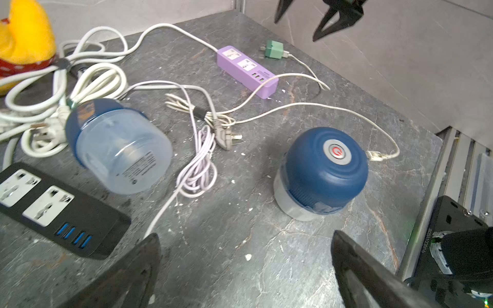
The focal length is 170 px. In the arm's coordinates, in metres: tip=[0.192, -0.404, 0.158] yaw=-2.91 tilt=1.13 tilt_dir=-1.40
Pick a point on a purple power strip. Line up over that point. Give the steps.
Purple power strip: at (238, 65)
Spot straight below the gripper: (231, 269)
Gap right in the picture ≈ -0.003 m
Gap up in the picture ≈ 0.351 m
Picture right, in the arm's axes = (cos(yaw), sin(yaw)) = (cos(-2.91), sin(-2.91)) = (-0.973, -0.230)
Picture up, in the arm's axes = (-sin(yaw), cos(yaw)) = (0.230, -0.973)
Move = gap right · picture right + gap up · picture up = -0.003 · (-0.973, -0.230) + 0.351 · (0.230, -0.973) = (0.084, -0.341) m
Target = tip + move = (0.192, -0.404) + (0.084, -0.341) = (0.276, -0.745) m
Distance to move = √(0.084² + (-0.341)²) = 0.351 m
Already lined up (within 0.02 m)? 0.351 ≥ 0.02, so no
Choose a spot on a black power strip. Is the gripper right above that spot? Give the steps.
Black power strip: at (76, 220)
Spot straight below the gripper: (231, 269)
Gap right in the picture ≈ -0.174 m
Gap up in the picture ≈ 0.039 m
Picture right, in the arm's axes = (cos(yaw), sin(yaw)) = (cos(-2.91), sin(-2.91)) = (-0.973, -0.230)
Picture up, in the arm's axes = (-sin(yaw), cos(yaw)) = (0.230, -0.973)
Move = gap right · picture right + gap up · picture up = -0.174 · (-0.973, -0.230) + 0.039 · (0.230, -0.973) = (0.178, 0.002) m
Target = tip + move = (0.192, -0.404) + (0.178, 0.002) = (0.370, -0.402) m
Distance to move = √(0.178² + 0.002²) = 0.178 m
Lined up (within 0.02 m)? 0.178 ≥ 0.02, so no
